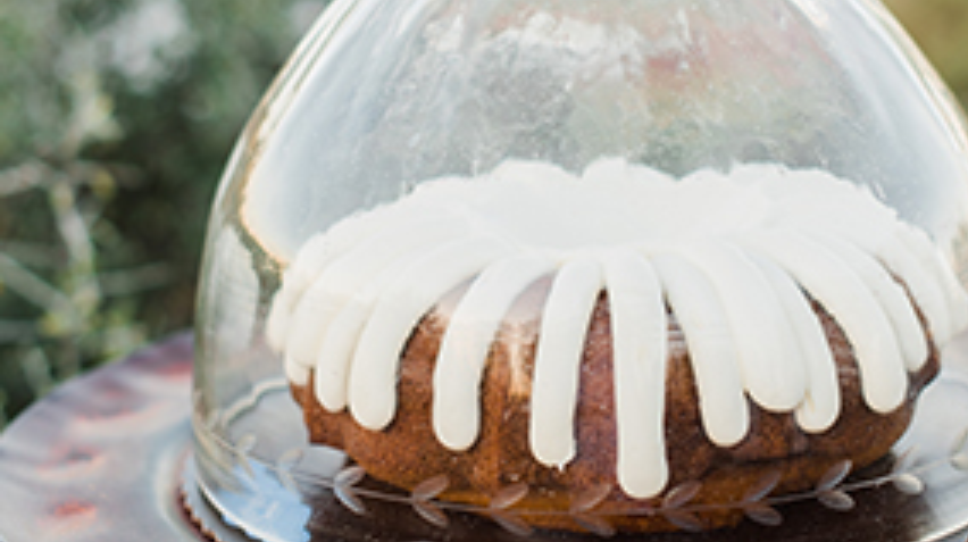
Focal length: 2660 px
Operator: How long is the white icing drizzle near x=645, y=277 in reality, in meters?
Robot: 0.230 m
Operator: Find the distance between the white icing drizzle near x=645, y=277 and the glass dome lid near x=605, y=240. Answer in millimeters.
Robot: 35 mm
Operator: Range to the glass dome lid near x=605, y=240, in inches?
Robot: 35.2 in
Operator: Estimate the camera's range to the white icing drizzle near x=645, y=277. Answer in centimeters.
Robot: 86.4 cm
